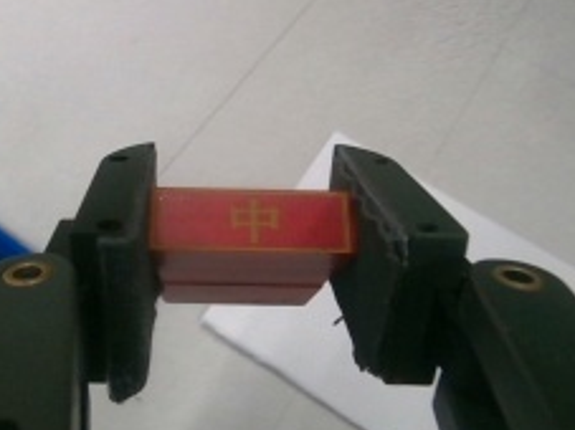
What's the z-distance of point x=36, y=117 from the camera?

22.6 centimeters.

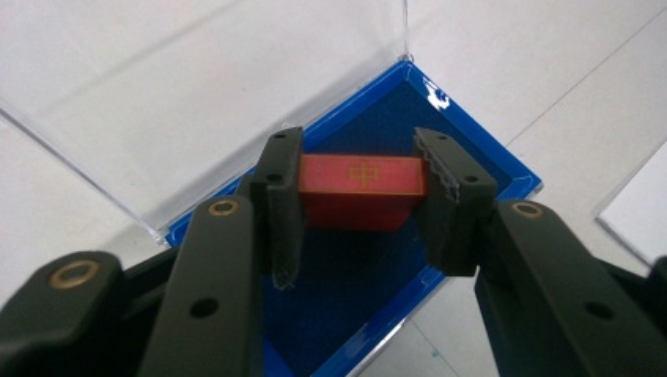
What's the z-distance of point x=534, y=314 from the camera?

5.8 centimeters.

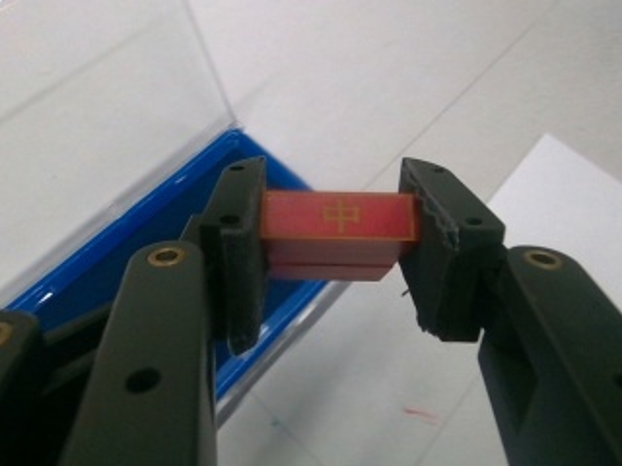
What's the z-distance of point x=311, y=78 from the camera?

23.6 centimeters.

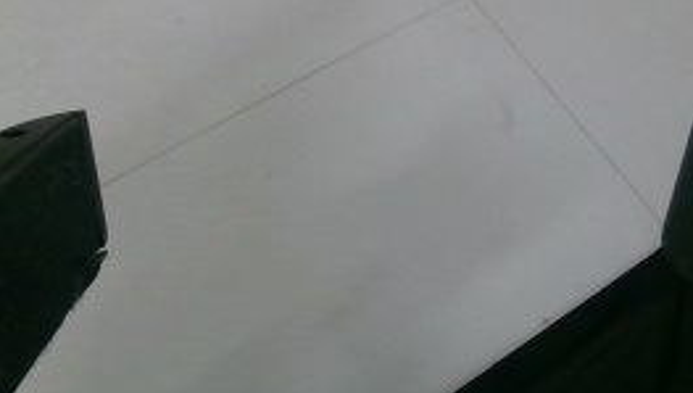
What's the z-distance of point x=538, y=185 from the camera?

18.0 centimeters.

